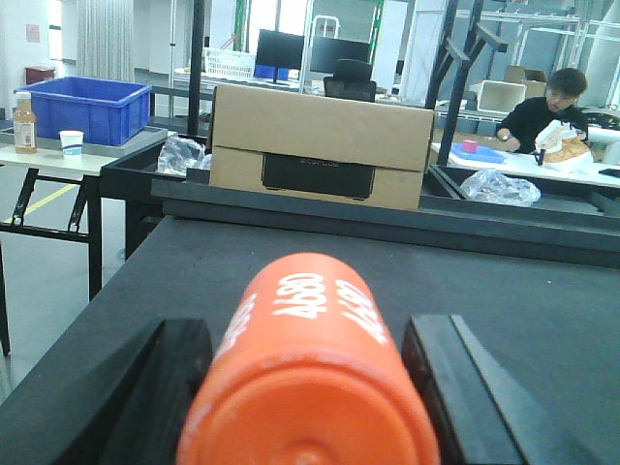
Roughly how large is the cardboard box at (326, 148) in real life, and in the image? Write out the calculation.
True size ≈ 44.9 cm
Endpoints: (213, 134), (427, 161)
Size in the image = √((427 - 213)² + (161 - 134)²) = 216 px
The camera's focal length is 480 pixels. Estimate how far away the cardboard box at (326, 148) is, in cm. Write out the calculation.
Distance = focal length · true size / size in the image = 480 · 44.9 / 216 = 99.8 cm
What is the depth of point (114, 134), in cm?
154.7
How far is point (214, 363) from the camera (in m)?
0.10
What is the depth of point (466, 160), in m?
2.13
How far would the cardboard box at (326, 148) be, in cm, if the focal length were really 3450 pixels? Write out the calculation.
Distance = focal length · true size / size in the image = 3450 · 44.9 / 216 = 717.2 cm
